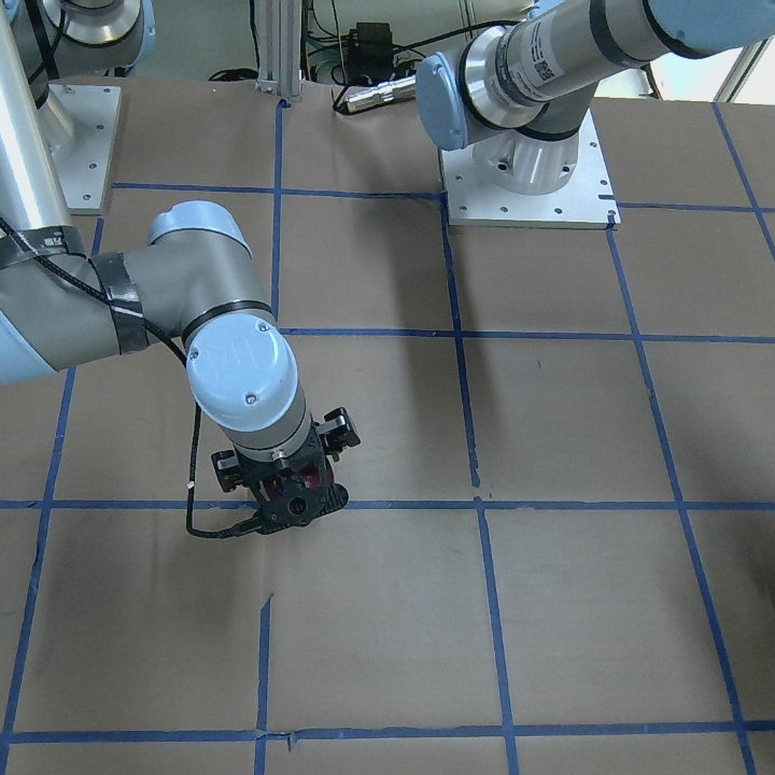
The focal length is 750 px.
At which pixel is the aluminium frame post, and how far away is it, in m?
(279, 20), 1.087 m
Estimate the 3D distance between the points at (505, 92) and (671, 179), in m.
0.450
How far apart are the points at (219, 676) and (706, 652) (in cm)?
51.2
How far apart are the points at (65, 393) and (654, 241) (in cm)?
84.1
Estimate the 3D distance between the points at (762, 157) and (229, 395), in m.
1.053
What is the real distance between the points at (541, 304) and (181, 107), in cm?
62.9
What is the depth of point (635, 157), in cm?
116.0
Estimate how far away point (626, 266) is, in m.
1.048
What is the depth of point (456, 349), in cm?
97.5
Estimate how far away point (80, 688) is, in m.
0.747
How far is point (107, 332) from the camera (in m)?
0.567
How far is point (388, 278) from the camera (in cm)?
102.5
